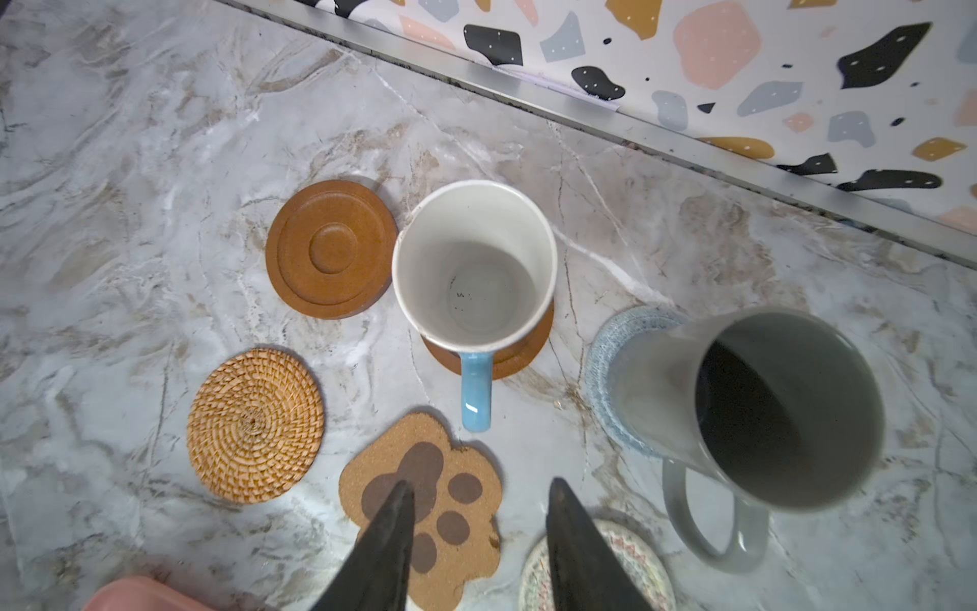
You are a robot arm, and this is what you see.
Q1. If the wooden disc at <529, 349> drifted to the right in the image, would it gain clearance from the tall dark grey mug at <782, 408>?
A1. no

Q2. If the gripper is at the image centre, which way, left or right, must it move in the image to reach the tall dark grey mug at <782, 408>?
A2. right

